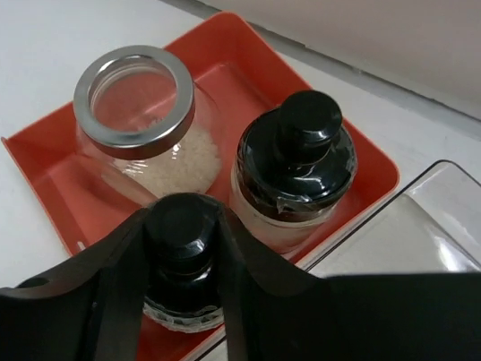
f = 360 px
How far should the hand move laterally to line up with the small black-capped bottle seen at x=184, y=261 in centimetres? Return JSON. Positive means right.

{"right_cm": 0.1}

